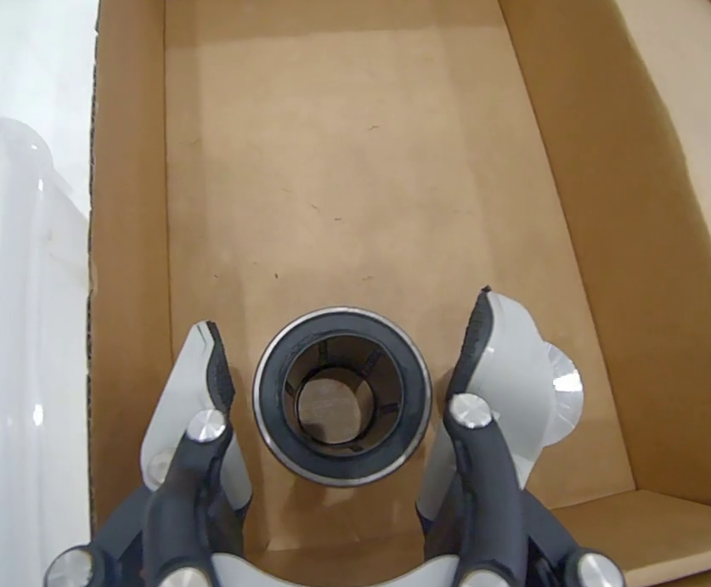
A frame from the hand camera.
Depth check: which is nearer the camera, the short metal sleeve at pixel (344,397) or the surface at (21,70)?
The short metal sleeve at pixel (344,397)
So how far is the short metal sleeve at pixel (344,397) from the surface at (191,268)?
Roughly 9.4 cm
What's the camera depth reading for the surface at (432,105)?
Roughly 23.0 cm
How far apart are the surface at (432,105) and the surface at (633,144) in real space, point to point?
Roughly 10.3 cm
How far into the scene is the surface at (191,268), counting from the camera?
Roughly 19.3 cm
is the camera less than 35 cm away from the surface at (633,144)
Yep
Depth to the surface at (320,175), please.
Roughly 21.3 cm
